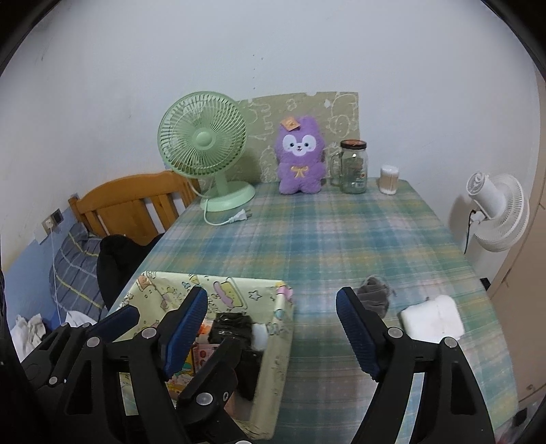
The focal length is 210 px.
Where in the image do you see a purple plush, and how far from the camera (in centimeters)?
[300,161], 52.8 centimeters

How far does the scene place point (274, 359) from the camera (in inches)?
5.69

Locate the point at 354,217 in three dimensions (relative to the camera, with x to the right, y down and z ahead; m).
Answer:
(0.187, -0.041, 0.450)

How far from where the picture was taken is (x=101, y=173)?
2.363 feet

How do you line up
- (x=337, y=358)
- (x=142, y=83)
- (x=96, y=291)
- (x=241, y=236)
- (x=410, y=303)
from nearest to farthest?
(x=337, y=358)
(x=410, y=303)
(x=241, y=236)
(x=142, y=83)
(x=96, y=291)

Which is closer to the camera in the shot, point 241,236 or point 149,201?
point 241,236

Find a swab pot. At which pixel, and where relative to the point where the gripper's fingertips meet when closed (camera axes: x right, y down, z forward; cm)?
(389, 179), offset (32.0, -18.8, 36.3)

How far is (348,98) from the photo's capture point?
48.4cm

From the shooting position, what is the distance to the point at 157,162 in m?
0.673

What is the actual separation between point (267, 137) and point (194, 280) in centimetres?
51.4

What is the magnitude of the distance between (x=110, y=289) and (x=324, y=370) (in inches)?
31.65

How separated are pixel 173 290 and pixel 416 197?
609mm

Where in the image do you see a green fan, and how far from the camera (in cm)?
(205, 150), 42.9 cm

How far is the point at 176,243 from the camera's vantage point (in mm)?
473

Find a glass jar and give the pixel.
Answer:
(353, 167)

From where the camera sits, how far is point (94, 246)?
78.8cm

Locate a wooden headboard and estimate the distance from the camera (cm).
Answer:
[130, 202], 76.8 cm

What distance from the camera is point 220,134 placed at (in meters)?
0.427

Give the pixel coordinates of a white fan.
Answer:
[498, 212]

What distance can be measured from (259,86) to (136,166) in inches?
22.10

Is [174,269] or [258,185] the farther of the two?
[258,185]

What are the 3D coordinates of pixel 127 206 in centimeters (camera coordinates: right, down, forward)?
(-65.0, -13.3, 78.5)

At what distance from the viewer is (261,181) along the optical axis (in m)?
0.686
